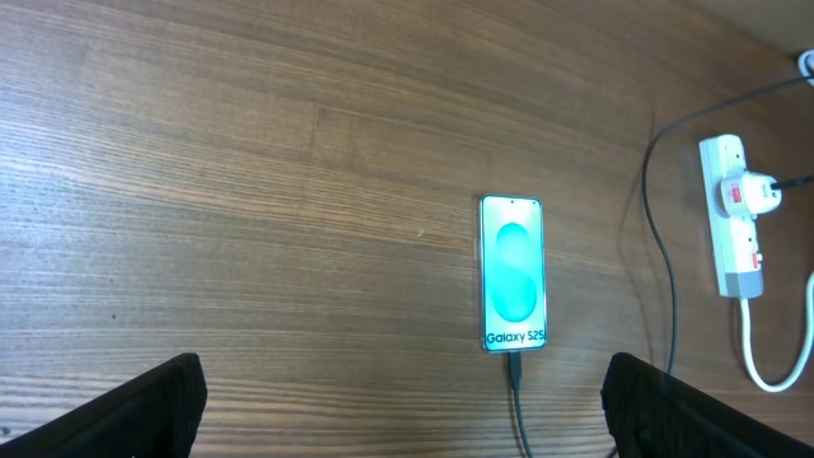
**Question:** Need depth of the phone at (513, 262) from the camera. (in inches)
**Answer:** Around 15.5 in.

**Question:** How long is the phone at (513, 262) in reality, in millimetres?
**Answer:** Best guess, 144 mm.

